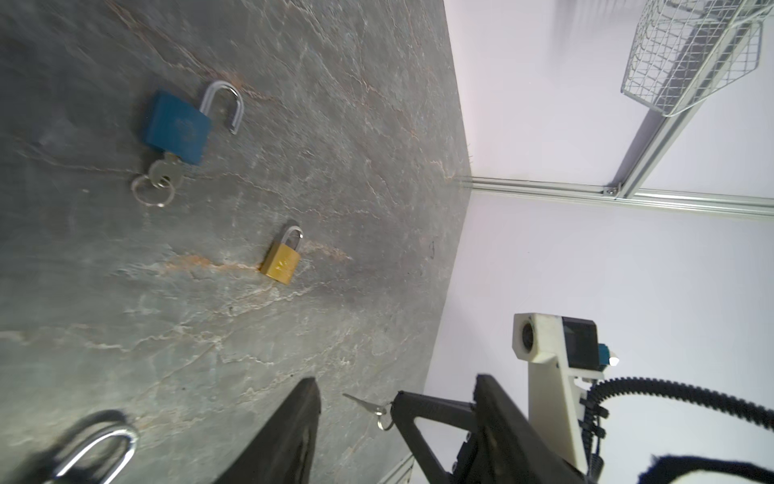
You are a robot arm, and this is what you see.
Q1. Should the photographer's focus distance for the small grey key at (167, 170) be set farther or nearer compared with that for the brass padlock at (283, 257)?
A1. Nearer.

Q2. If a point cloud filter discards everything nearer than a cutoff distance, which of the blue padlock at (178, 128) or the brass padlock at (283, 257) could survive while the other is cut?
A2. The brass padlock.

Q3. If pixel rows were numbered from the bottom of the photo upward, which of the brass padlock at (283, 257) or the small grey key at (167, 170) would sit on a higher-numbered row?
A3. The small grey key.

